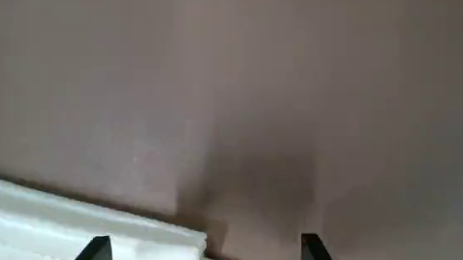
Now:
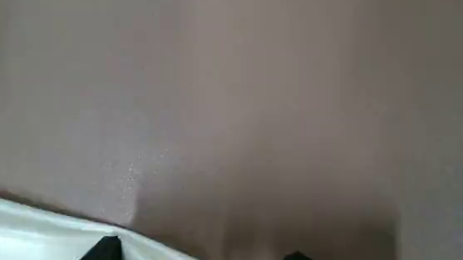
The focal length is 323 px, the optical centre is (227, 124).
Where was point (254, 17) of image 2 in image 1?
[228, 33]
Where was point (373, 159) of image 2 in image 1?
[329, 146]
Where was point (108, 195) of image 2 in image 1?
[120, 183]
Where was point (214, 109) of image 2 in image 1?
[200, 110]
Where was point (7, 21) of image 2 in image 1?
[27, 43]
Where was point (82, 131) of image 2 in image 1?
[96, 132]
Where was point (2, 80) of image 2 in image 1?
[28, 92]
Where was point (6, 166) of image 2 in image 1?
[37, 163]
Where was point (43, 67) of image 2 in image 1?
[60, 81]
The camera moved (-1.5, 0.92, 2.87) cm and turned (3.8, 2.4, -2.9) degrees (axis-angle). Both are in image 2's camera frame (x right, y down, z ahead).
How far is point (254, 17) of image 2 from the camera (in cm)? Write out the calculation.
In image 1: (228, 33)
Lens distortion: small
With the camera's turn undone = (228, 33) rotated by (-3.8, -2.4, 2.9) degrees = (219, 56)
Shift in y = 56 - 17 = 39 px
Pixels from centre = 56 - 124 = -68 px
Depth = (focal length * move down - pixels from centre * move ahead) / shift = (323 * 0.92 - (-68) * 2.87) / 39 = (297.16 - (-195.16)) / 39 = 492.32 / 39 = 12.6 cm
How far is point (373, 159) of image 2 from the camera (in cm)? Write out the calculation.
In image 1: (329, 146)
Lens distortion: small
With the camera's turn undone = (329, 146) rotated by (-3.8, -2.4, 2.9) degrees = (313, 172)
Shift in x = 313 - 373 = -60 px
Pixels from centre = 313 - 227 = 86 px
Depth = (focal length * move right - pixels from centre * move ahead) / shift = (323 * (-1.5) - 86 * 2.87) / (-60) = (-484.5 - 246.82) / (-60) = -731.32 / (-60) = 12.2 cm
